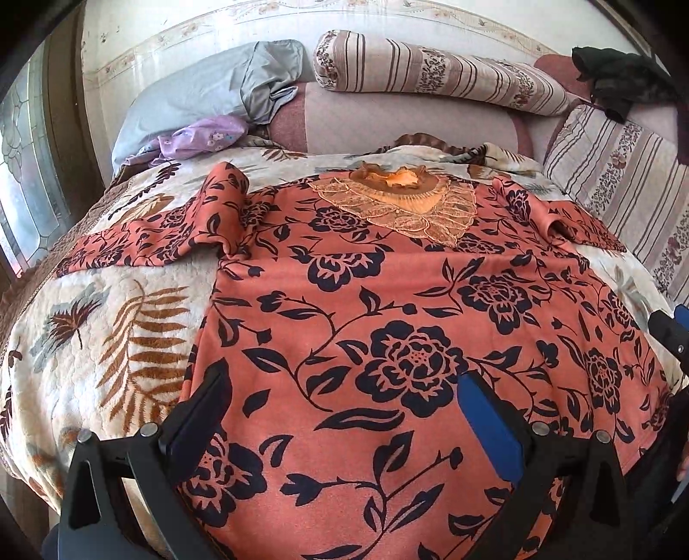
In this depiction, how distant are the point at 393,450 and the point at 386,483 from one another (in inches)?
0.78

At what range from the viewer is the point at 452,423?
5.17 inches

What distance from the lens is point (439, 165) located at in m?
0.496

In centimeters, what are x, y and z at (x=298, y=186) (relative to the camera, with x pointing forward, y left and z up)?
(37.3, 6.9, 16.6)

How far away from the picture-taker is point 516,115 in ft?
1.817

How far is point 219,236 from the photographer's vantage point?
221 millimetres

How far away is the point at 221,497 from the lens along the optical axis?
101 millimetres

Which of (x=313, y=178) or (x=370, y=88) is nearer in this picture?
(x=313, y=178)

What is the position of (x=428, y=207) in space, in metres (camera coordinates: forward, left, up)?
(0.347, -0.121, 0.126)

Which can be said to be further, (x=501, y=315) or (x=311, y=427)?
(x=501, y=315)

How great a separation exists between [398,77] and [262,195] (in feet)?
1.436

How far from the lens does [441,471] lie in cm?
11.3

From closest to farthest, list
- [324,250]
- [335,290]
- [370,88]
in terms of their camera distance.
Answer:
[335,290], [324,250], [370,88]

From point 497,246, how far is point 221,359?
311 mm

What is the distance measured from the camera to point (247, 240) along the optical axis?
0.847ft

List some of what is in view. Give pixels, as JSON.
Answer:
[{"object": "beige lace yoke", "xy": [401, 207]}]

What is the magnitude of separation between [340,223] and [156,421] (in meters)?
0.271

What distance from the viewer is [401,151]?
1.820 ft
